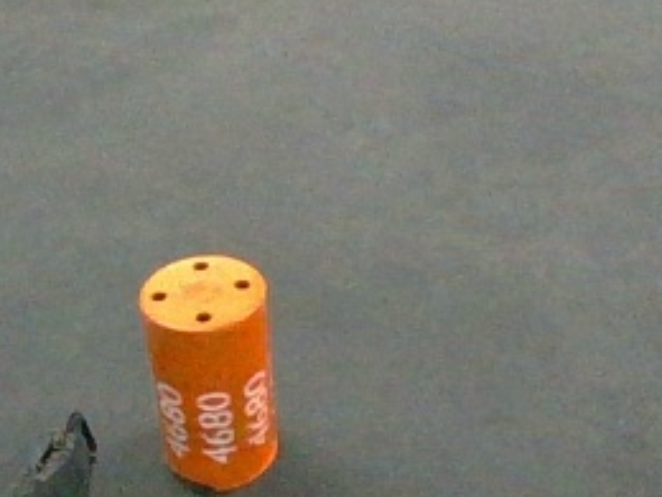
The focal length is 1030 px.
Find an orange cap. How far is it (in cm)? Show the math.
Position in the image: (212, 375)
Edges: (200, 255), (218, 491)
Size in the image = sqrt((218 - 200)^2 + (491 - 255)^2) = 237 px
True size: about 9.0 cm
Distance from the camera = focal length * true size / size in the image = 1030 * 9.0 / 237 = 39.1 cm
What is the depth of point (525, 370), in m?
0.46
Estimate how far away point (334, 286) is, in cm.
51.1
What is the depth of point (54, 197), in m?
0.58
